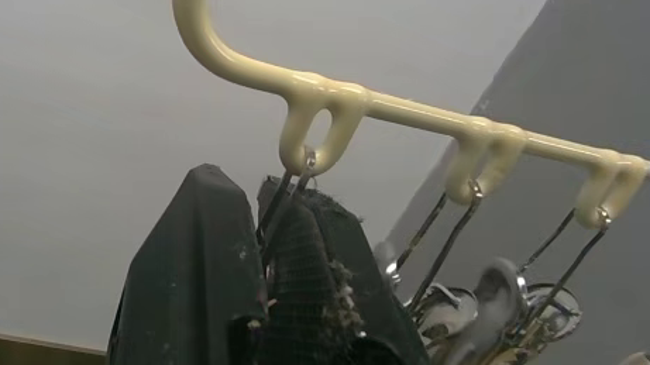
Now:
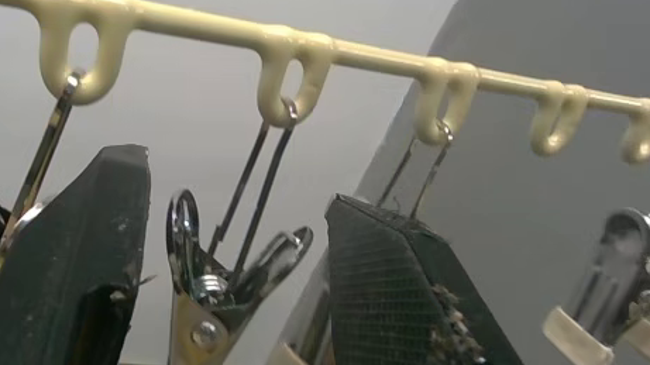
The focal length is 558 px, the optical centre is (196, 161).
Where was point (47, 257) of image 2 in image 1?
on the gripper
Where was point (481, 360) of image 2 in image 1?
on the gripper
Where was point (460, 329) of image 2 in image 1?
on the gripper
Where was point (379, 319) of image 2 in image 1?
on the gripper
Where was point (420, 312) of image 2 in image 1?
on the gripper
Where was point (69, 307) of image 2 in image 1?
on the gripper
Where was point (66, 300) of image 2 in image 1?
on the gripper
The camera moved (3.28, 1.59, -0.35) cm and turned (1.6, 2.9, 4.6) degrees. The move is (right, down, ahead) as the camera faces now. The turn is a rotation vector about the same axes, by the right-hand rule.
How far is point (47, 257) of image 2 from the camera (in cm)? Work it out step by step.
Match in image 1: it moves with the camera, so can't triangulate
Depth by eye ≈ 6.8 cm
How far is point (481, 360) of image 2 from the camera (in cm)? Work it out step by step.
Match in image 1: it moves with the camera, so can't triangulate
Depth by eye ≈ 6.2 cm
